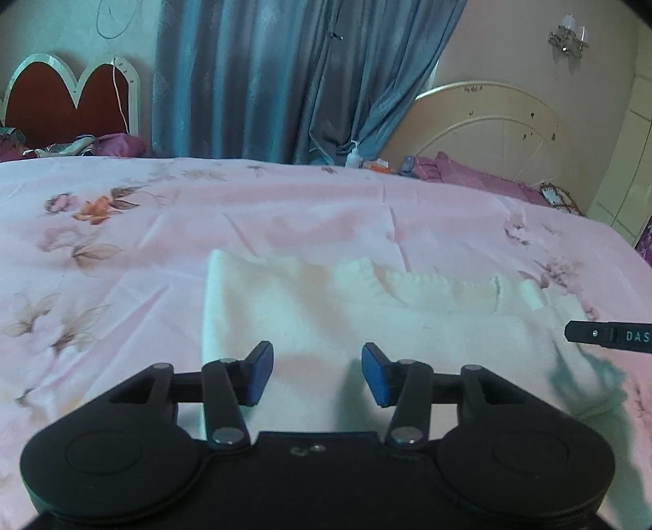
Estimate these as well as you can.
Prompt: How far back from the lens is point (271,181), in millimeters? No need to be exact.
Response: 345 millimeters

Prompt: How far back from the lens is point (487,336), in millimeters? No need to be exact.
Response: 215 millimeters

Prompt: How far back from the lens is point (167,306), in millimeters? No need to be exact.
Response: 190 millimeters

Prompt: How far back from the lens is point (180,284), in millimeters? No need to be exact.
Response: 208 millimeters

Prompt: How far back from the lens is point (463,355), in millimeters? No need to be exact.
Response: 198 millimeters

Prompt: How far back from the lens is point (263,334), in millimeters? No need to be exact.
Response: 185 millimeters

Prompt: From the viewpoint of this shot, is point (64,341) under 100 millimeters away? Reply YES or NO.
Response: NO

